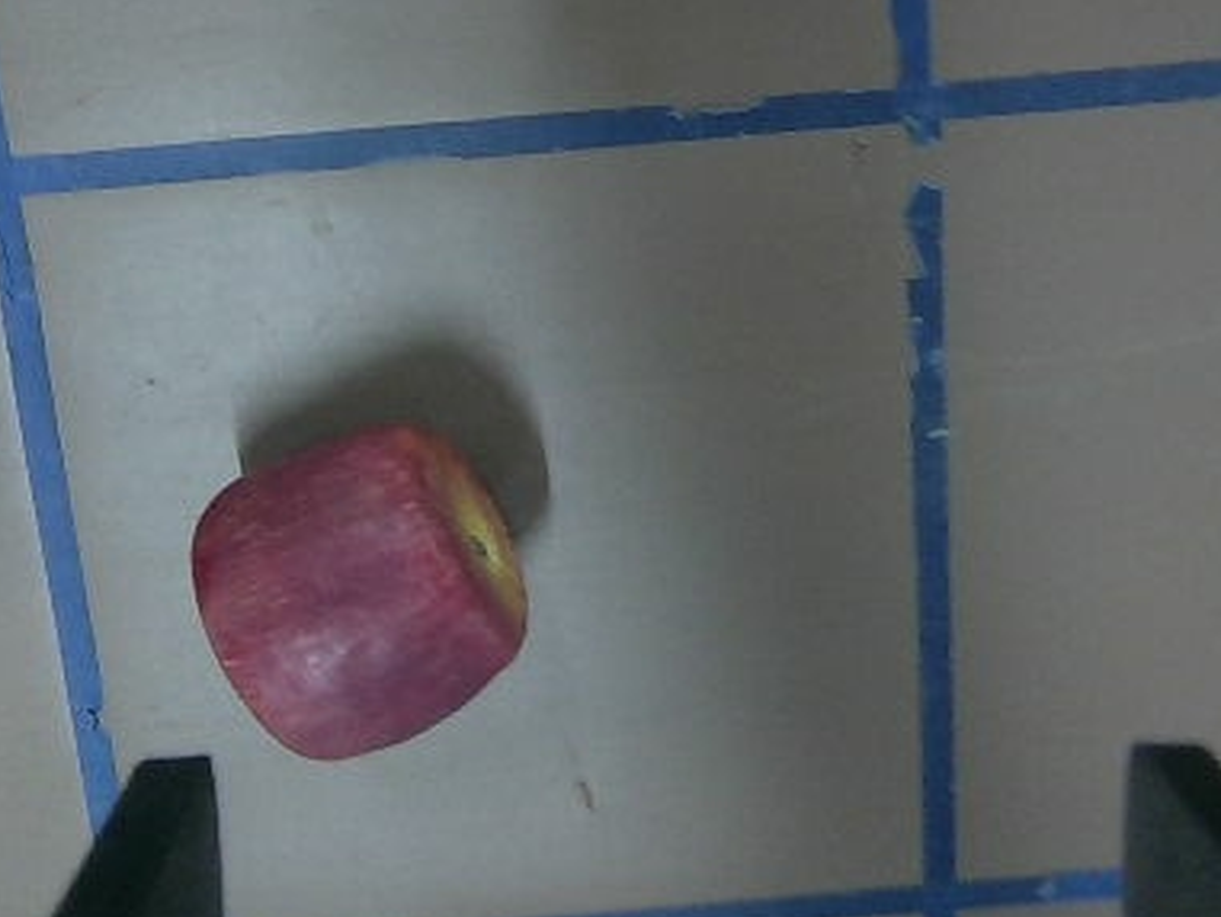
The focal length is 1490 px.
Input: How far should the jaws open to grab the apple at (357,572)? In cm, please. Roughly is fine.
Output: Approx. 8 cm
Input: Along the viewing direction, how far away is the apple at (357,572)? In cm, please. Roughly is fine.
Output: Approx. 34 cm
